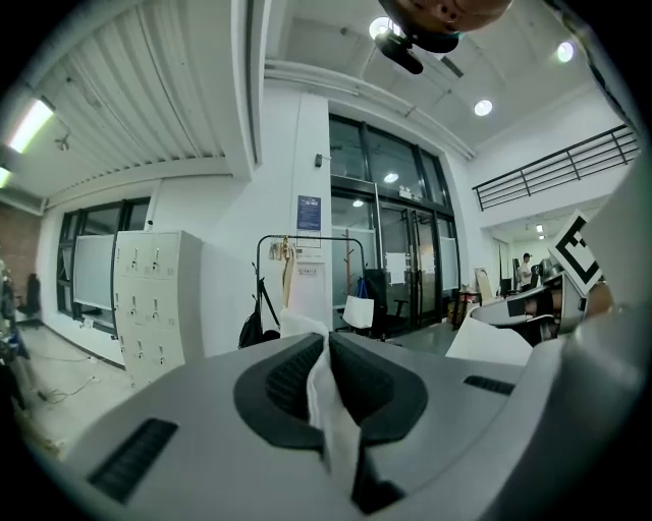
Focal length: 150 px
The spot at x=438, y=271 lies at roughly 300.3 cm from the camera.
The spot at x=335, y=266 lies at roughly 232.4 cm from the camera.
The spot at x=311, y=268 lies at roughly 186.6 cm from the camera.
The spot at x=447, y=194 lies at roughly 348.5 cm from the camera.
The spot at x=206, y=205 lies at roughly 155.8 cm from the camera.
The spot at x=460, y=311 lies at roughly 258.9 cm from the camera.
